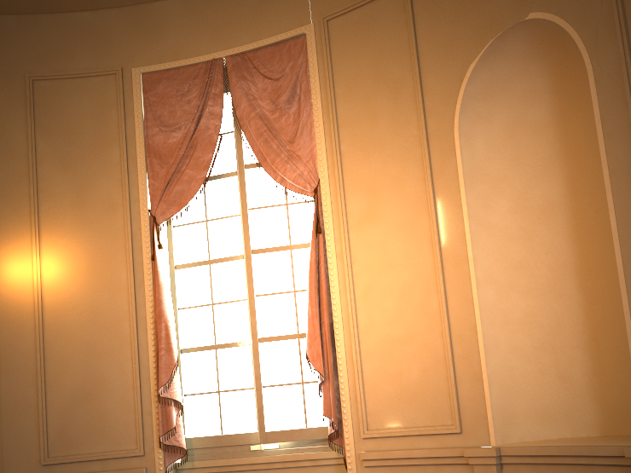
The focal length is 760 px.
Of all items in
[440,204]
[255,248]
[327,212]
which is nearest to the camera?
[440,204]

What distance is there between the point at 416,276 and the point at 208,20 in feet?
8.29

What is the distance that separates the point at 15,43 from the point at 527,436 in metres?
4.53

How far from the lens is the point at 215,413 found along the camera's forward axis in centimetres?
531

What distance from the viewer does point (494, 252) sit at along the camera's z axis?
4365 millimetres

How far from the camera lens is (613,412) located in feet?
13.2

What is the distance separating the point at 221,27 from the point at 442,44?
5.88 ft

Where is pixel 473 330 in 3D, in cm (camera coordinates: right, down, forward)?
(90, 53, 424)

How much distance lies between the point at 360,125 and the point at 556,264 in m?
1.54

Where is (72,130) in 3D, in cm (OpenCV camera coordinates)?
(-177, -76, 563)

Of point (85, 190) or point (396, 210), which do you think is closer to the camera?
point (396, 210)

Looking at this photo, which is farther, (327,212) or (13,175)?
(13,175)

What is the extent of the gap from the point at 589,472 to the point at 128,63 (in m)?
4.22

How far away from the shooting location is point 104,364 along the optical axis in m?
5.26

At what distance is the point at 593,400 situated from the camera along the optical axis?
410 cm

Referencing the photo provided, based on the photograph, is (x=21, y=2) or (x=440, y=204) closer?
(x=440, y=204)

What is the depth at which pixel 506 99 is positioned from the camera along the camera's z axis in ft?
14.8

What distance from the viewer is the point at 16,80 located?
5686mm

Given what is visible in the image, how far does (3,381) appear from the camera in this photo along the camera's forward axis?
204 inches

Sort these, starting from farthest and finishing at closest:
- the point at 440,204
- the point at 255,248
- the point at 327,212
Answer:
the point at 255,248 > the point at 327,212 > the point at 440,204

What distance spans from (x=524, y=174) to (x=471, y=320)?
36.8 inches

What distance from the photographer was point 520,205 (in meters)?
4.44

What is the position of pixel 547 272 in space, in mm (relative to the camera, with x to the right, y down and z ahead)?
(1341, 207, 4331)
